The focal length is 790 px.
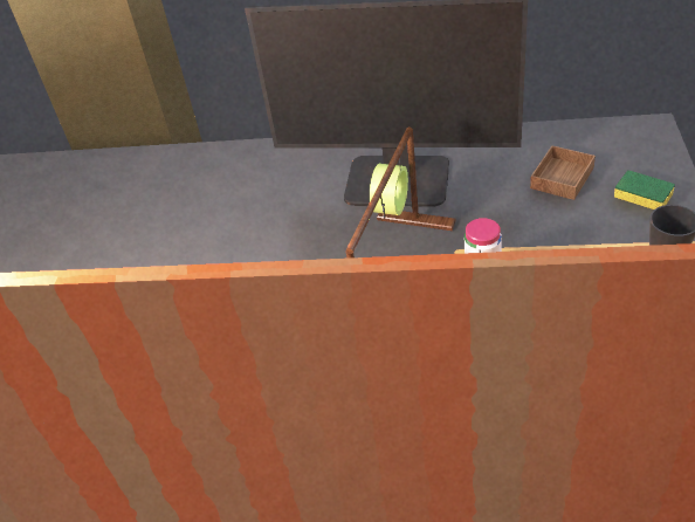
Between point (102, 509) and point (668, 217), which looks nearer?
point (102, 509)

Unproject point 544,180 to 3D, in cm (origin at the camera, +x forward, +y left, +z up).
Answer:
(164.9, -40.8, 16.6)

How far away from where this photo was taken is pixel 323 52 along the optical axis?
5.082 ft

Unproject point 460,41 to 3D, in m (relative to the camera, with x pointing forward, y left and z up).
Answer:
(1.490, -0.211, 0.410)

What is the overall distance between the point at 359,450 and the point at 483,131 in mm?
866

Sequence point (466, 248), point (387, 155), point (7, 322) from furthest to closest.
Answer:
point (387, 155), point (466, 248), point (7, 322)

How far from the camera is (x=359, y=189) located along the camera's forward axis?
1.730 m

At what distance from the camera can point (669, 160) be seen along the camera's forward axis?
1696mm

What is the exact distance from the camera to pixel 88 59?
2.582 metres

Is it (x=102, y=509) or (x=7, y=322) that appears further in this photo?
(x=102, y=509)

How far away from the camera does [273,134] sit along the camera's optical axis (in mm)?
1705

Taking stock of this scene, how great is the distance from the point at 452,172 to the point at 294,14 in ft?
1.621

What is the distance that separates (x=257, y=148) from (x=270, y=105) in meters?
0.261

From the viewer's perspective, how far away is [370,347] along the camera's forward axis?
82.3 centimetres

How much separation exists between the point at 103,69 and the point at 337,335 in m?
2.081

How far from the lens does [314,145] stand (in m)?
1.710

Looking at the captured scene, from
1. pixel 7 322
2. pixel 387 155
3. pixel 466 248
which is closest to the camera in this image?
pixel 7 322

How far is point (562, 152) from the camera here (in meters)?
1.722

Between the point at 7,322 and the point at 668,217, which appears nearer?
the point at 7,322

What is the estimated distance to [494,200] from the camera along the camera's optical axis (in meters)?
1.667

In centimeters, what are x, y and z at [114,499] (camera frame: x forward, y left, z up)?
(107.6, 31.7, -32.4)

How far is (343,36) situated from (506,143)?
1.305ft
